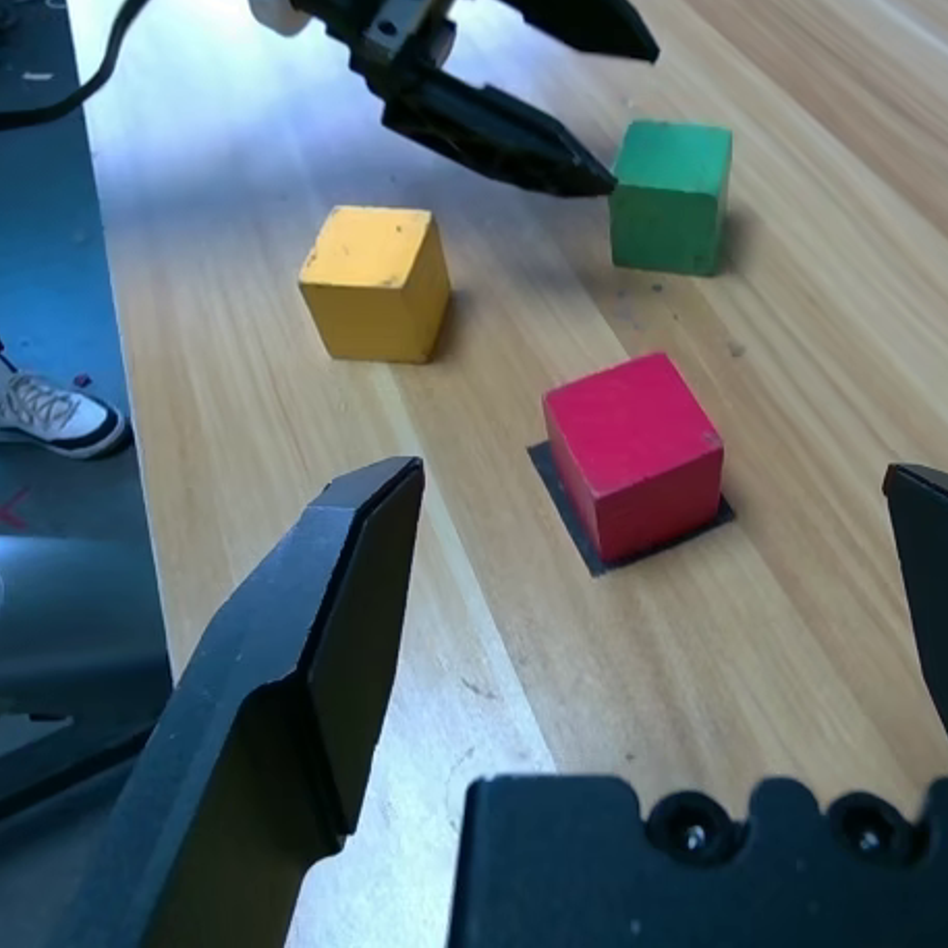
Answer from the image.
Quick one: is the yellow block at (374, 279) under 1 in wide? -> no
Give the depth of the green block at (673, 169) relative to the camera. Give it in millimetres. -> about 301 mm
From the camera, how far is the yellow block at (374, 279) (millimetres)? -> about 277 mm
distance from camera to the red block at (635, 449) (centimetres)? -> about 23.0 cm
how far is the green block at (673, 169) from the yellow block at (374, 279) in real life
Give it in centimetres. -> about 11.6 cm
